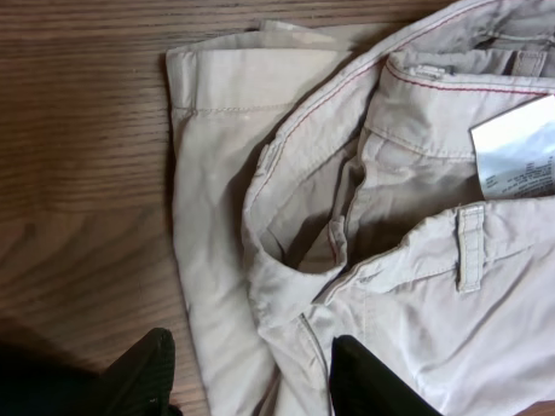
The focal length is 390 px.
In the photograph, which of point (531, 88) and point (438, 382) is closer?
point (531, 88)

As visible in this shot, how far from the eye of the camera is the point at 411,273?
244 mm

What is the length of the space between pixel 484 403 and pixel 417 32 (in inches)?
10.41

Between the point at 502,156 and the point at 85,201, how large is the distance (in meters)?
0.244

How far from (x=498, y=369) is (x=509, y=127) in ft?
0.567

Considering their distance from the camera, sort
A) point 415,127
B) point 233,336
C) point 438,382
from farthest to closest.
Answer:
point 438,382, point 233,336, point 415,127

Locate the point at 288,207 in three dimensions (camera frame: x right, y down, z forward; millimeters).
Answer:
(6, 0, 235)

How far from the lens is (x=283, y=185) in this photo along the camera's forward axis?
23.0 cm

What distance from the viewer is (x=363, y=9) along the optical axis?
0.227m

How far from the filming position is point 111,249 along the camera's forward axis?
0.712 feet

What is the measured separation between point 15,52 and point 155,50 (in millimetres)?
67

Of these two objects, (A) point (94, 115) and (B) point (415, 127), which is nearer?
(A) point (94, 115)

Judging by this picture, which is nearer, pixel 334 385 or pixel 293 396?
pixel 334 385

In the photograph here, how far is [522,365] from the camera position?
0.293 m

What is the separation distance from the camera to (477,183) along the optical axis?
9.84 inches

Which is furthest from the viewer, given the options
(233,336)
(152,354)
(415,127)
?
(233,336)

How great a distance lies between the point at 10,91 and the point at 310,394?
243 millimetres

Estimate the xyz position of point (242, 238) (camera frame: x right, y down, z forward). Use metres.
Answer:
(-0.020, 0.017, 0.218)

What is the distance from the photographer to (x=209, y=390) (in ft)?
0.840

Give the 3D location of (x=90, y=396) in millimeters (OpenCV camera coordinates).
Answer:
(-30, 30, 61)

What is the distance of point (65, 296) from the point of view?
21.5 centimetres

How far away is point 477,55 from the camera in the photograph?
0.236 metres

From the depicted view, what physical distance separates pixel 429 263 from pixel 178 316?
6.19 inches
